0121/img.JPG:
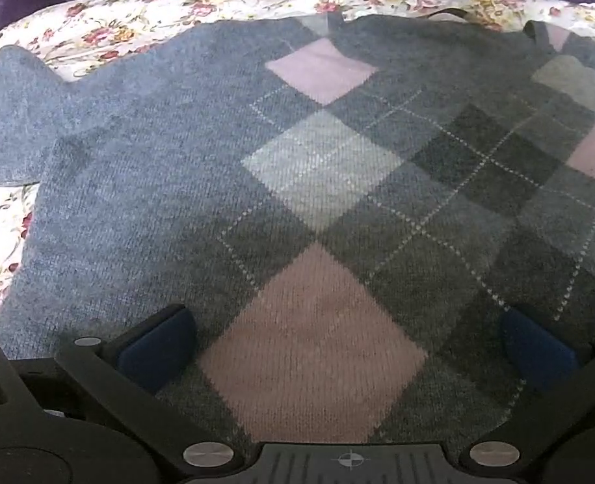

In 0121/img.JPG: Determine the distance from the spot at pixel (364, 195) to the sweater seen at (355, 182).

10 mm

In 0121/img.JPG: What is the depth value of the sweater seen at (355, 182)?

183 mm

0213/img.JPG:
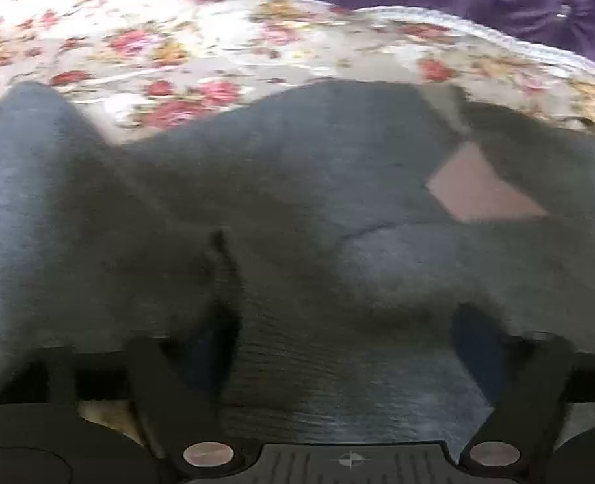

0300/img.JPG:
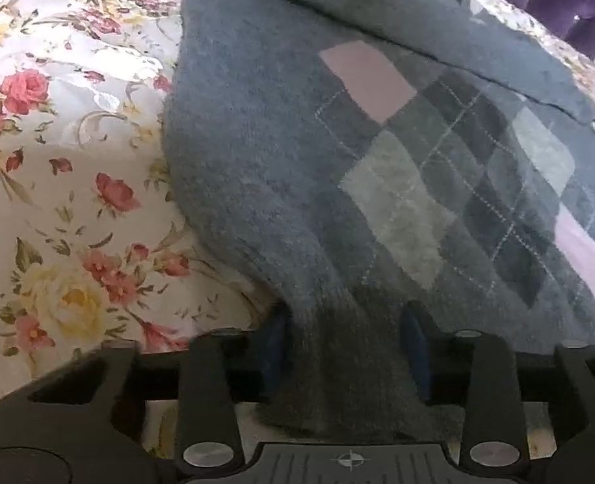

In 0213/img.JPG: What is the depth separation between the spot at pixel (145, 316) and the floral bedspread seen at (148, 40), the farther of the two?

123 mm

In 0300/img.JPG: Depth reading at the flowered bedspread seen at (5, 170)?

142 mm

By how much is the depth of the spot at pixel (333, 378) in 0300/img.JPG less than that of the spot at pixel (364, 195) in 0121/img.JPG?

36 mm

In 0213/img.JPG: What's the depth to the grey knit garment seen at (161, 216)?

162 mm

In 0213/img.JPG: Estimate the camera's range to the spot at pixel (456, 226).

193 mm

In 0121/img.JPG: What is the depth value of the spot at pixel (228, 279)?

149 mm

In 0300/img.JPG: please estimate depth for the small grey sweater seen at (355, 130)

223 mm

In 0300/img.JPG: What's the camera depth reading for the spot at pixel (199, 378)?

87 mm

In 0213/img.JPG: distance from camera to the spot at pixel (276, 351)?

140 mm

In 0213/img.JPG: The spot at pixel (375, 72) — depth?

285 mm

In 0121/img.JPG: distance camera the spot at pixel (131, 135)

217 mm

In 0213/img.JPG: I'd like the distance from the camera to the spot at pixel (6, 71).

226 mm

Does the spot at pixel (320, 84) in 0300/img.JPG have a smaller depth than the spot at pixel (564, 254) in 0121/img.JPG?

nope

